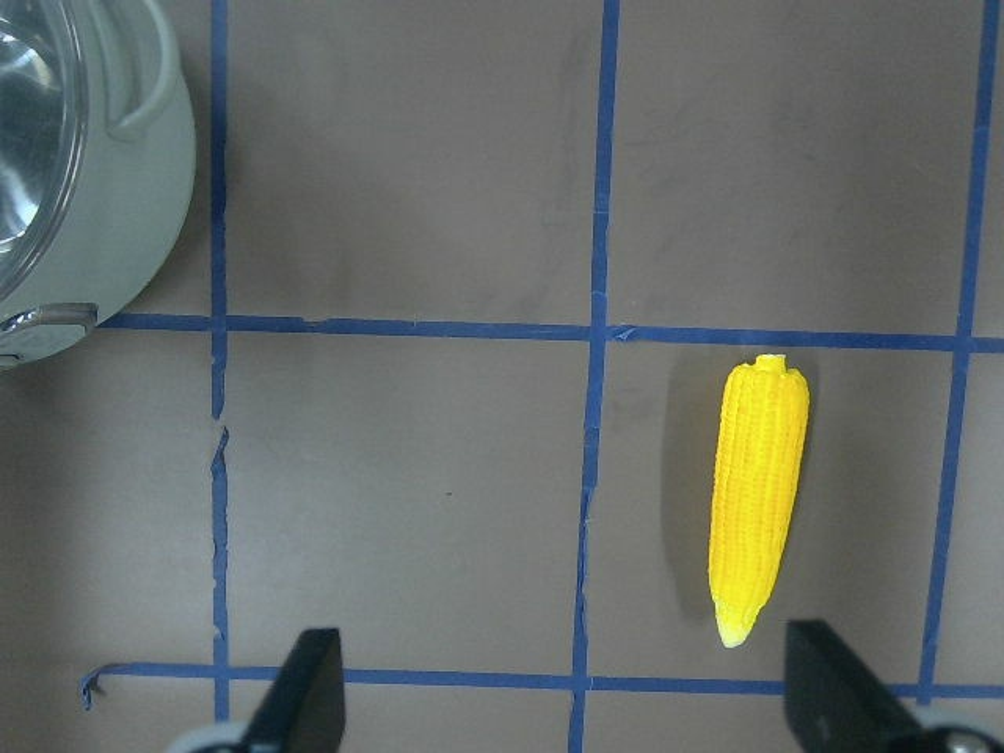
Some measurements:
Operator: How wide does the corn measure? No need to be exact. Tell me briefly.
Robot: Around 2 inches, I'd say.
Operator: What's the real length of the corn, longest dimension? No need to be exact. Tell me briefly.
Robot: Around 7 inches long.
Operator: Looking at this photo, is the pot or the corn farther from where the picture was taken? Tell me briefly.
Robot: The corn is the more distant one.
